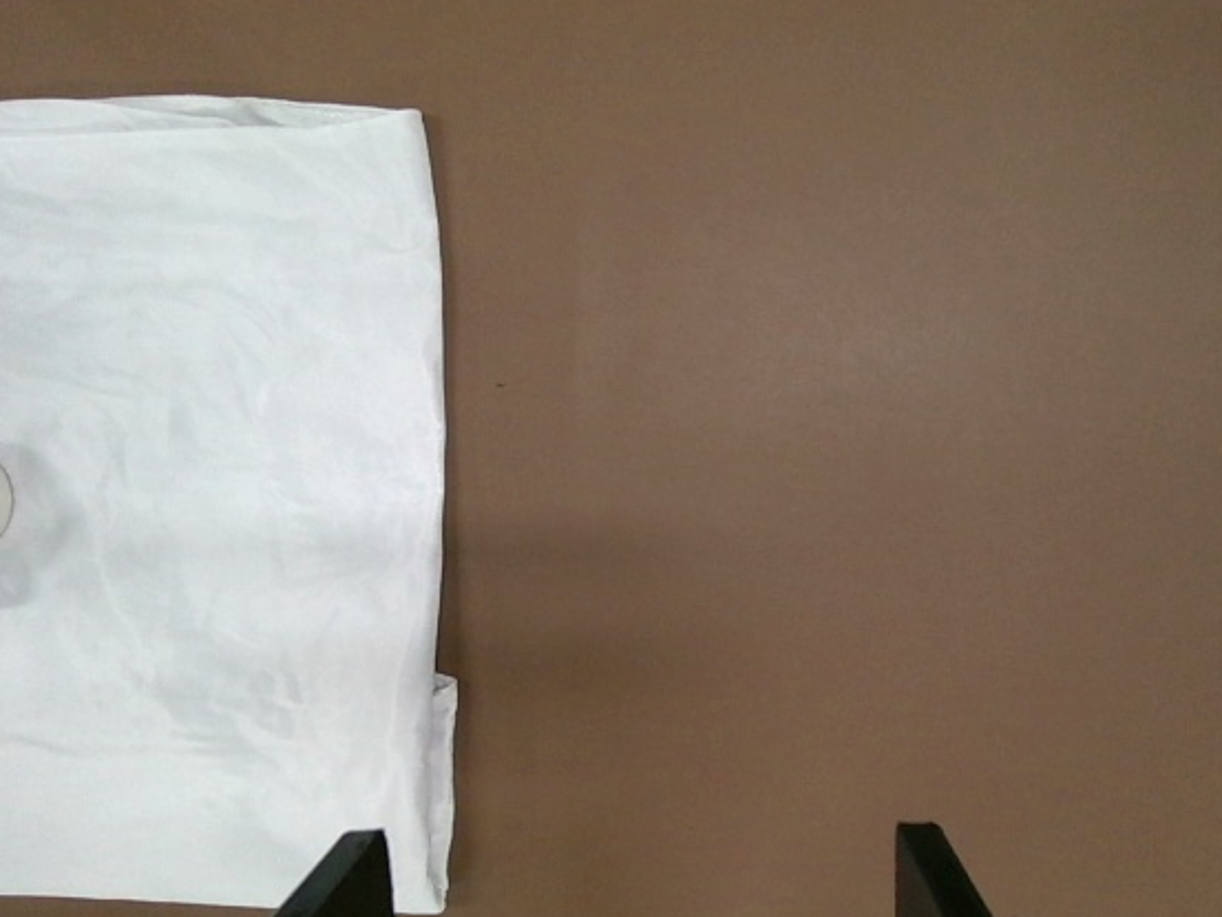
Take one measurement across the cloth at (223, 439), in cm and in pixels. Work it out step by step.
Real size ~ 60.5 cm
Edge pixels: (223, 100), (223, 904)
Apparent size = 904 - 100 = 804 px
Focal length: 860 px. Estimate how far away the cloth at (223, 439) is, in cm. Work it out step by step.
Distance from the camera = focal length * real size / apparent size = 860 * 60.5 / 804 = 64.7 cm
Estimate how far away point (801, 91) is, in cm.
60.3
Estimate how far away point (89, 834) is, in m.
0.657
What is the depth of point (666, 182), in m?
0.612
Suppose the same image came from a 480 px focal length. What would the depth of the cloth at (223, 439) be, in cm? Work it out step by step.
Distance from the camera = focal length * real size / apparent size = 480 * 60.5 / 804 = 36.1 cm
